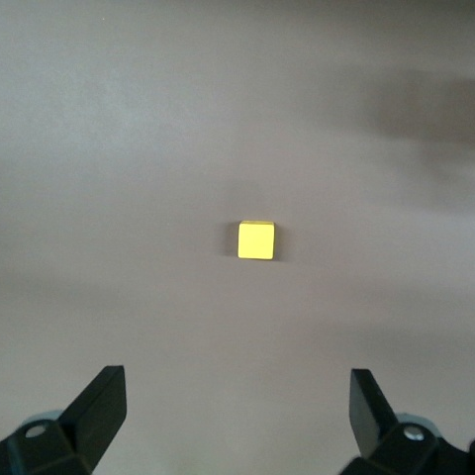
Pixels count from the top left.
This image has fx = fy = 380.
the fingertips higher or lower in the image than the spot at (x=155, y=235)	lower
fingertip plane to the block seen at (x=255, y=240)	384 mm
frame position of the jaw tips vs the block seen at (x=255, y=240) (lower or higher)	lower
